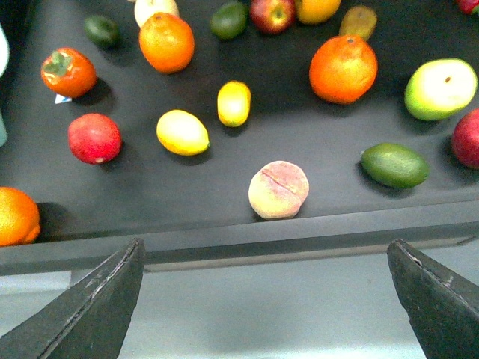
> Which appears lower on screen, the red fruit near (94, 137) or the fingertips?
The fingertips
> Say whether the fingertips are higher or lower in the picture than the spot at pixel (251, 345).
Higher
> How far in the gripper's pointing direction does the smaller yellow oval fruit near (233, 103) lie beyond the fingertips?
39.8 centimetres
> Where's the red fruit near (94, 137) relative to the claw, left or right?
Left
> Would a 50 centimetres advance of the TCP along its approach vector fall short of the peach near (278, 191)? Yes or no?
No
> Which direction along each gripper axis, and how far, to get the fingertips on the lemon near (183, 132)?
9.4 centimetres to the left, then 9.1 centimetres down, then 35.6 centimetres forward
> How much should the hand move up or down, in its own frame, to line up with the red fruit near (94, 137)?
10.0 centimetres down
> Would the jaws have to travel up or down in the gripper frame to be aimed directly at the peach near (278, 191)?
Down
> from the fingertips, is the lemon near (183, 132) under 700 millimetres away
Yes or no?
Yes
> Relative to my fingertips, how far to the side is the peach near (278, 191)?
4.2 centimetres to the right
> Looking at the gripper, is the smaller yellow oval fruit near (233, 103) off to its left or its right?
Left
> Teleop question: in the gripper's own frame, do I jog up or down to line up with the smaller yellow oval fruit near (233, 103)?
Down
